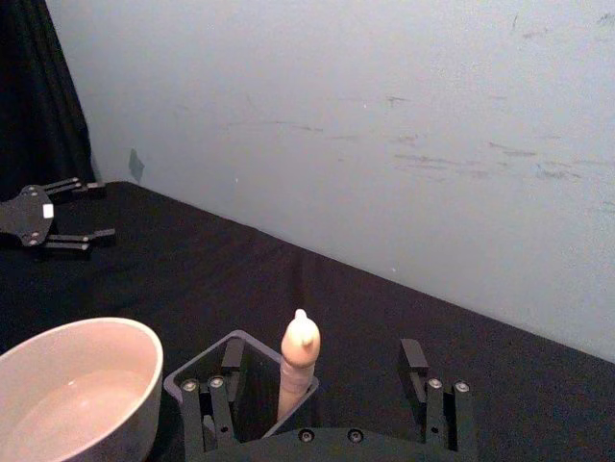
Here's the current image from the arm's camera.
- Along the viewing direction, how far away is the peach handle at (299,359) (millimeters)? Number only.
= 162
- Along the viewing direction, how far away is the point at (538,411) (millimeters)? Number only.
= 305
- Along the viewing direction, how far away is the point at (424,311) (millimeters)? Number only.
= 421
- Along the viewing direction, how far away is the point at (584,209) (millimeters)? Number only.
= 325
- Along the viewing direction, how far away is the point at (585,179) (millimeters)? Number only.
= 316
- Along the viewing direction, how far away is the point at (403,200) (millimeters)? Number only.
= 434
